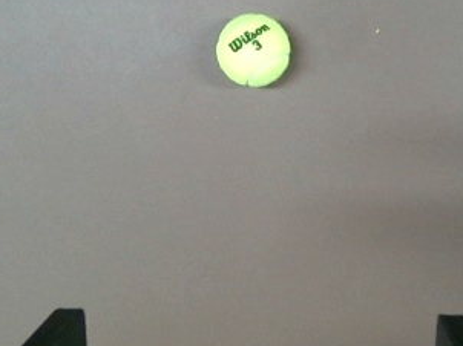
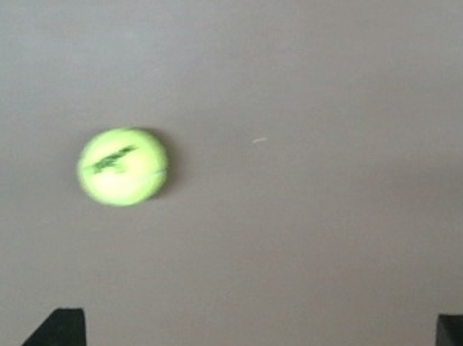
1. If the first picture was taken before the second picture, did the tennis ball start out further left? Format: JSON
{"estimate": "no"}
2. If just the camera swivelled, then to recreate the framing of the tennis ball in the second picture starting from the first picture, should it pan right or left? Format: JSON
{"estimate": "right"}
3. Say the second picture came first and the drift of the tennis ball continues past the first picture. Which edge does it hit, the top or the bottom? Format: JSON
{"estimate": "the top"}
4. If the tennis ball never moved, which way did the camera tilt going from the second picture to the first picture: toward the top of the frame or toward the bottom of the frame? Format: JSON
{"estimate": "toward the bottom of the frame"}
